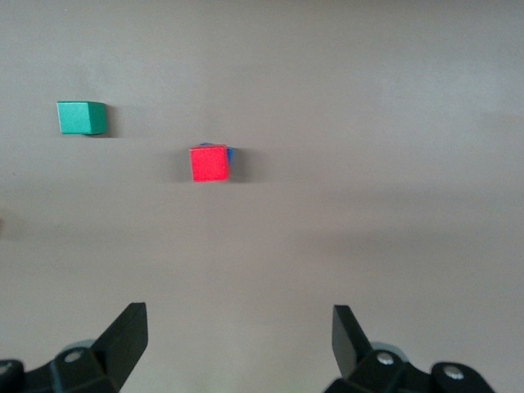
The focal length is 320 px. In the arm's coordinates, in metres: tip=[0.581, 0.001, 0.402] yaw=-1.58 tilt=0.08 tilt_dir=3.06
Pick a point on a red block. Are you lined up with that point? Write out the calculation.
Red block: pixel (209, 162)
Spot straight below the gripper: (257, 186)
Error right in the image ≈ -0.066 m
Error up in the image ≈ 0.051 m
Image right, in the arm's axes = (cos(yaw), sin(yaw)) = (cos(-1.58), sin(-1.58)) = (-0.009, -1.000)
Image up, in the arm's axes = (-sin(yaw), cos(yaw)) = (1.000, -0.009)
Move = error right × image right + error up × image up = -0.066 × (-0.009, -1.000) + 0.051 × (1.000, -0.009) = (0.052, 0.066) m
Target = tip + move = (0.581, 0.001) + (0.052, 0.066) = (0.633, 0.067) m
Distance to move = √(0.052² + 0.066²) = 0.084 m
Lined up (within 0.02 m)? 0.084 ≥ 0.02, so no
